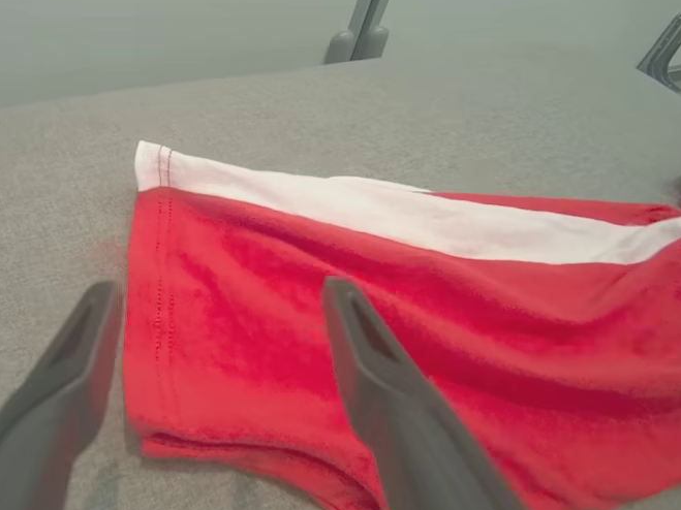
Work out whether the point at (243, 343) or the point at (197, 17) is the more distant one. the point at (197, 17)
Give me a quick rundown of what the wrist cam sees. A piece of red fabric with a white band is lying on a grey textured surface, running off the right side of the view. Two grey gripper fingers reach in from the bottom. Parts of some grey hardware show at the top and upper right against a pale background.
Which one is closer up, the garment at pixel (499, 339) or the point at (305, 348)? the point at (305, 348)
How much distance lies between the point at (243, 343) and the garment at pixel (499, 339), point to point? roughly 4.5 inches
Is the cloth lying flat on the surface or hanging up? It's lying on the surface, with some folds and wrinkles.
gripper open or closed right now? Open
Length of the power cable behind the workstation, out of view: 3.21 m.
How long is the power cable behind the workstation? The power cable is 3.21 m long.
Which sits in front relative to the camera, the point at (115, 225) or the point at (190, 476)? the point at (190, 476)
